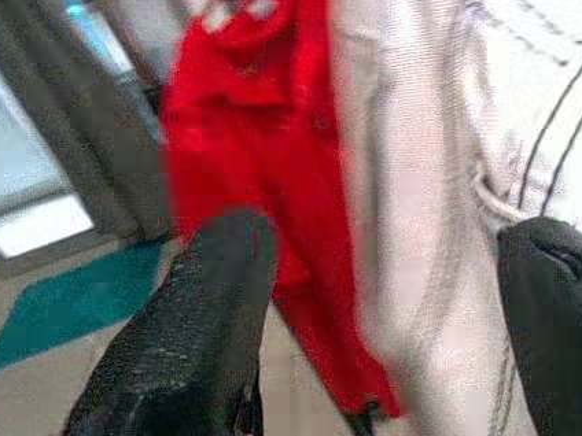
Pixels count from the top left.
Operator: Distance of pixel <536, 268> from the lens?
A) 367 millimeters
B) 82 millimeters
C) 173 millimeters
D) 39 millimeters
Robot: B
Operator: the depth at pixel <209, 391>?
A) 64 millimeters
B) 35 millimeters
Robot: A
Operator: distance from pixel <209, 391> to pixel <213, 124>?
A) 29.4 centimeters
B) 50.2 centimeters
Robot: B
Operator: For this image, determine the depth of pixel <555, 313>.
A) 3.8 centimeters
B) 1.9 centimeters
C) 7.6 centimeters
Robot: C
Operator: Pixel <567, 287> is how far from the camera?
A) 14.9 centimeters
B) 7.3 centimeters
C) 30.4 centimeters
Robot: B
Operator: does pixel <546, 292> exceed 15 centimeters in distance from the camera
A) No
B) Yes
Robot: A
